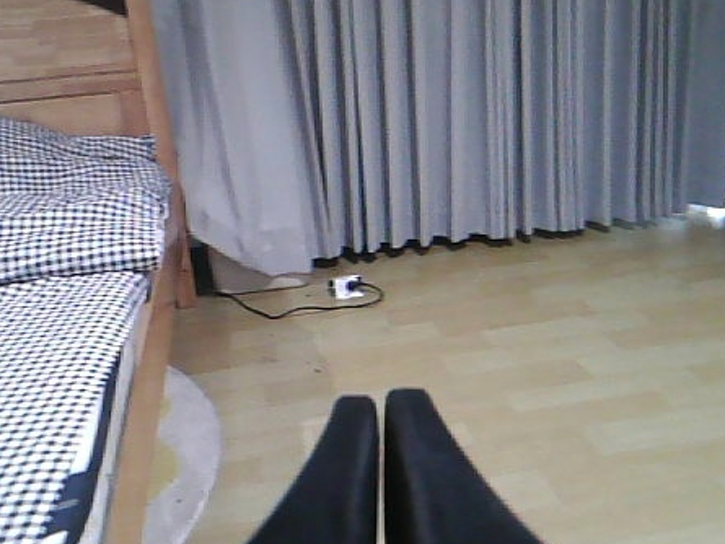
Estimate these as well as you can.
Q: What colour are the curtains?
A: The curtains are grey.
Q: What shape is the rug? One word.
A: Round
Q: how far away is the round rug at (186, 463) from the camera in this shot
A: I'd say 1.87 m.
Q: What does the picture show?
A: A bedroom with a wooden bed on the left, long curtains along the back, and a small white block with a black cable on the wood-look floor.
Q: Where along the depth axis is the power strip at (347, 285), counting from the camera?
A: I'd say 2.79 m.
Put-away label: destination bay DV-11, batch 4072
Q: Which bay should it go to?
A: Bay DV-11
